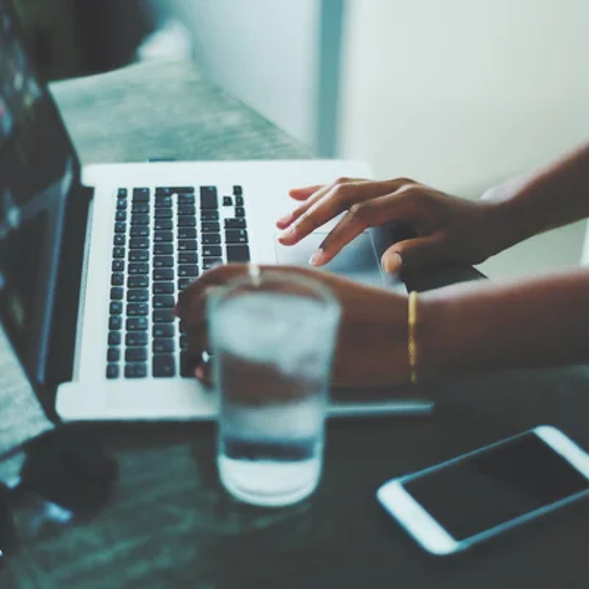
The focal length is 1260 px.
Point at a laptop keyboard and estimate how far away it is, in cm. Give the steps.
Pixel: (165, 270)
Edges: (124, 377), (196, 187)
Size in pixels = √((196 - 124)² + (377 - 187)²) = 203 px
True size ≈ 14.0 cm
Distance = focal length · true size / size in pixels = 1260 · 14.0 / 203 = 86.9 cm
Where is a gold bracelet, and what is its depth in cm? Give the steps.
Pixel: (413, 336)
Edges: (413, 290), (413, 383)
Size in pixels = 383 - 290 = 93 px
True size ≈ 5.3 cm
Distance = focal length · true size / size in pixels = 1260 · 5.3 / 93 = 71.8 cm
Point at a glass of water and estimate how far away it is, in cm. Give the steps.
Pixel: (273, 383)
Edges: (270, 504), (276, 274)
Size in pixels = √((276 - 270)² + (504 - 274)²) = 230 px
True size ≈ 12.1 cm
Distance = focal length · true size / size in pixels = 1260 · 12.1 / 230 = 66.3 cm
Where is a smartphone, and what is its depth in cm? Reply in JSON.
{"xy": [492, 491], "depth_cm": 66.7}
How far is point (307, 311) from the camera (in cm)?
67.0
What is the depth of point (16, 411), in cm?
73.7
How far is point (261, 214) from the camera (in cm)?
93.6
